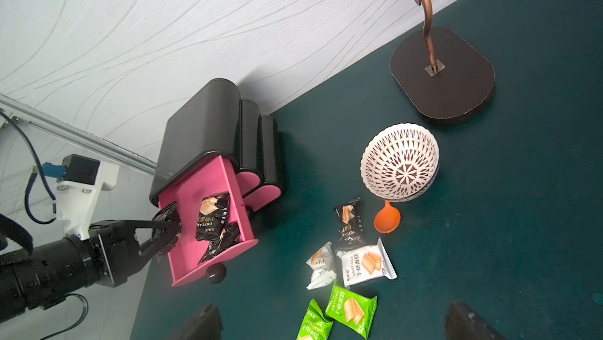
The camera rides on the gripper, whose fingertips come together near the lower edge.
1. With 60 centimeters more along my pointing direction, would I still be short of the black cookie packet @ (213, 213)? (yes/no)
No
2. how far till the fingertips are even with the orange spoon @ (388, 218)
0.249 meters
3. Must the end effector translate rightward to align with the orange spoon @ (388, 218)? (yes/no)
Yes
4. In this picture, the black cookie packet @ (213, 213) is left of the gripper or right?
Left
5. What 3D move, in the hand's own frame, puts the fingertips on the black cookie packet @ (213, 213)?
0.195 meters to the left; 0.135 meters down; 0.279 meters forward
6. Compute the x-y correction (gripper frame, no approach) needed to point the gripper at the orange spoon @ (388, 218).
0.094 meters to the right; 0.121 meters down
